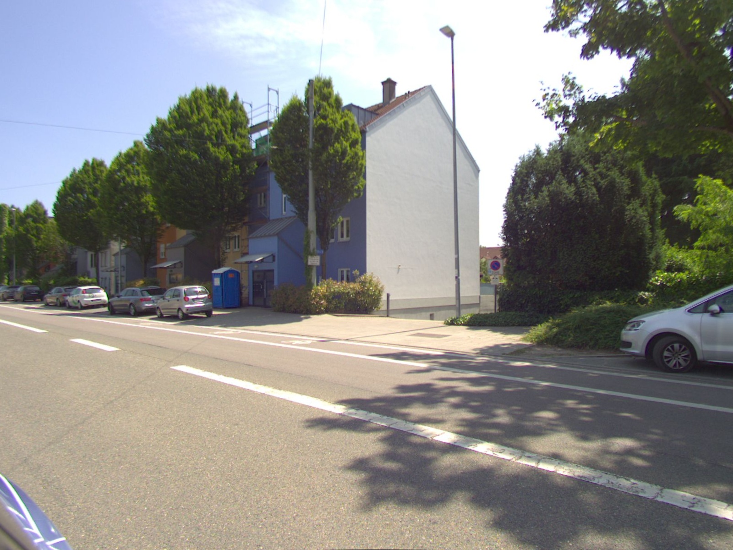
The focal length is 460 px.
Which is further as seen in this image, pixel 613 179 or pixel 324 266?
pixel 324 266

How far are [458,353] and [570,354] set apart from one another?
242 centimetres

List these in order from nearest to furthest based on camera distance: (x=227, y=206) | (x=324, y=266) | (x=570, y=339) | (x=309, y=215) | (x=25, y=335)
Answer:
(x=570, y=339) < (x=25, y=335) < (x=309, y=215) < (x=324, y=266) < (x=227, y=206)

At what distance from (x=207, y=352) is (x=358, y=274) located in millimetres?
14113

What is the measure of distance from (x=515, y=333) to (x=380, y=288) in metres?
11.4

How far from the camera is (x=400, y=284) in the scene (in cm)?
2581

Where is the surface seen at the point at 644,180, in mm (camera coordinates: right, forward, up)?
(9274, 14943, 3063)

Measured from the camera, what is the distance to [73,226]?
138ft

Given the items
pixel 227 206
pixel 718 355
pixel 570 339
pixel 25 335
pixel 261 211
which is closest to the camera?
pixel 718 355

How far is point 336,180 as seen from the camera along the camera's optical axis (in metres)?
20.6

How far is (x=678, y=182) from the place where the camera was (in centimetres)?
2390

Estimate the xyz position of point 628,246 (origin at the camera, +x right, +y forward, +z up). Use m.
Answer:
(8.37, 14.34, 0.87)

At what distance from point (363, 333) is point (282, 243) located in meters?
12.1

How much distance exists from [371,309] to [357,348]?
40.3 ft

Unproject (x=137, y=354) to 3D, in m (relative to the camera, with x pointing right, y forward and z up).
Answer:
(-4.69, 9.54, -1.58)

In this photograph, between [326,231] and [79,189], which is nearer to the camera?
[326,231]

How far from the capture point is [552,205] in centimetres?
1471

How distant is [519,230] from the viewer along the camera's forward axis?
51.1 feet

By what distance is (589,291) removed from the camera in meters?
14.8

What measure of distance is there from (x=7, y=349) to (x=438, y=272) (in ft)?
71.9

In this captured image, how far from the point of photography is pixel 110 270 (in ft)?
135

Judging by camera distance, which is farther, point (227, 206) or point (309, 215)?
point (227, 206)

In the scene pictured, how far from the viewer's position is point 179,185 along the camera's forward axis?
85.8 ft
